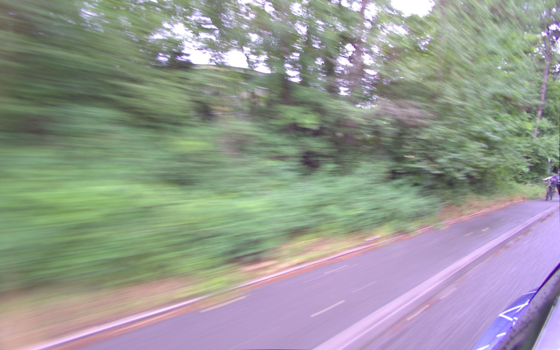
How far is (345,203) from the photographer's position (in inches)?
242

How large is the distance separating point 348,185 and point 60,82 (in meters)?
5.30

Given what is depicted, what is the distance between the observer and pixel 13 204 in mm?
2790

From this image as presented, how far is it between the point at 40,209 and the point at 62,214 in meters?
0.25

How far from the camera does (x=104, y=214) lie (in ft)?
10.9

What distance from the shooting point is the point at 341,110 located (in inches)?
347

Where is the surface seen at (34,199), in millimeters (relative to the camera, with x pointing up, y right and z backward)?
(-264, -2354, -2817)

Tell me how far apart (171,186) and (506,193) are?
15.5 metres

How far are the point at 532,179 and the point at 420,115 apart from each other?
16528 mm

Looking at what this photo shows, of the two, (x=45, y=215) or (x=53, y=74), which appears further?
(x=53, y=74)

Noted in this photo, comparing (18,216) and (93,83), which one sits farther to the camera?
(93,83)

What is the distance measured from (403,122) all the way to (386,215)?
3.00 meters

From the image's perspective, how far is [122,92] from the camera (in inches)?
184

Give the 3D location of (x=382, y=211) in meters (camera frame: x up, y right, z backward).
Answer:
(-0.79, 2.18, -5.93)

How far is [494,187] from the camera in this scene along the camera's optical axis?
1291cm

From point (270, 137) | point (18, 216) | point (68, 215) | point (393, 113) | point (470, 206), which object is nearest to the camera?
point (68, 215)

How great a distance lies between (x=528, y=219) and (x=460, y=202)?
6.57 feet

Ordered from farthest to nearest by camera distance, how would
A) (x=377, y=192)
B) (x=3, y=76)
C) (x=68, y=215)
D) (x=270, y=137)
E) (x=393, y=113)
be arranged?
(x=270, y=137) → (x=393, y=113) → (x=377, y=192) → (x=3, y=76) → (x=68, y=215)

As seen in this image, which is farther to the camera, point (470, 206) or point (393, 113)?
point (470, 206)

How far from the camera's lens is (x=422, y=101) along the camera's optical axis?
9967 millimetres

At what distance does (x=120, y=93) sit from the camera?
4402 mm

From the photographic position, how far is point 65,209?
9.56ft

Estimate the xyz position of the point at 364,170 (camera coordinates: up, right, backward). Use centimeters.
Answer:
(4, 209, -684)
